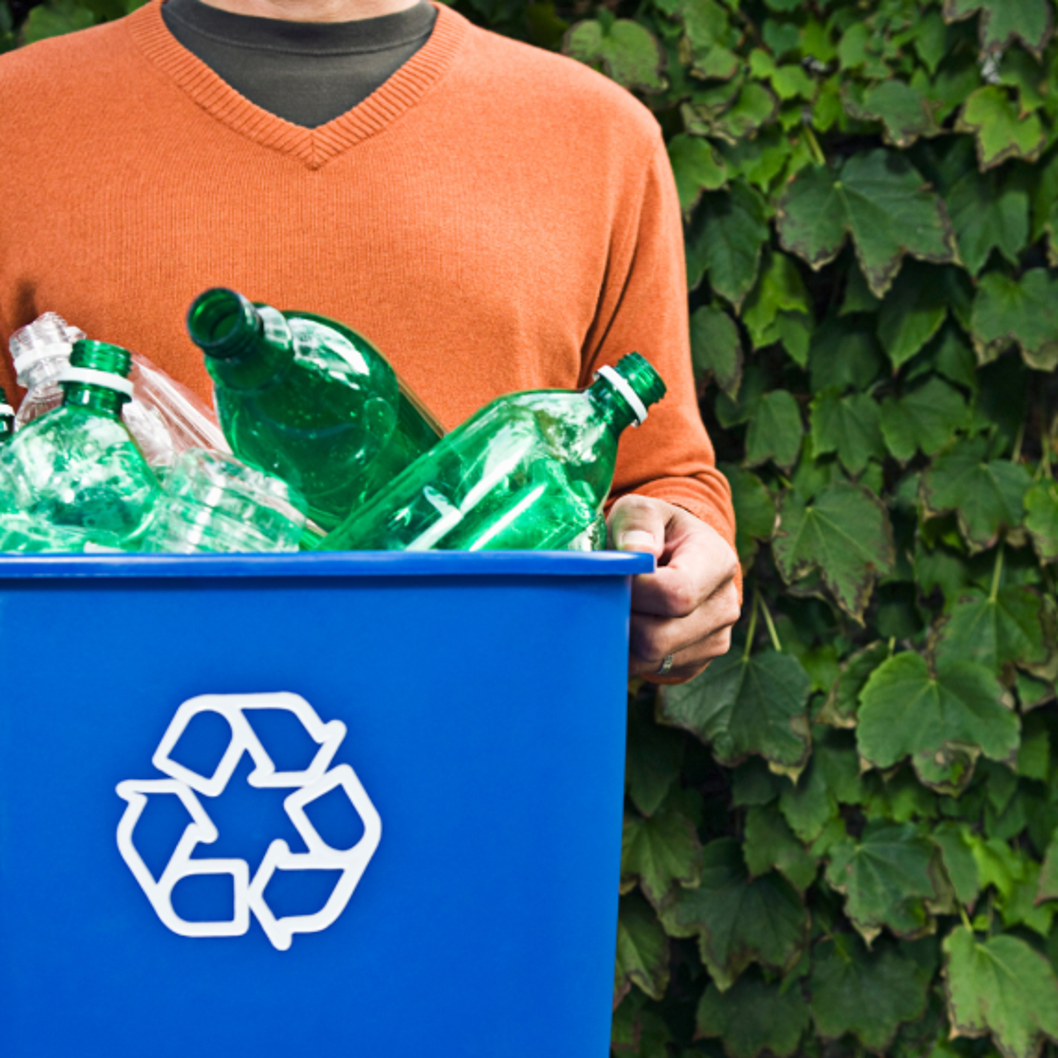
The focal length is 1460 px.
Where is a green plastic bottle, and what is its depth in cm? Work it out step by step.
Location: (511, 472)
Edge pixels: (333, 550), (663, 394)
Size in pixels = √((663 − 333)² + (550 − 394)²) = 365 px
True size ≈ 18.5 cm
Distance = focal length × true size / size in pixels = 1460 × 18.5 / 365 = 74.0 cm
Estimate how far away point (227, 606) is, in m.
0.657
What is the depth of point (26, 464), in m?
0.690
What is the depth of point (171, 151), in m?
1.058
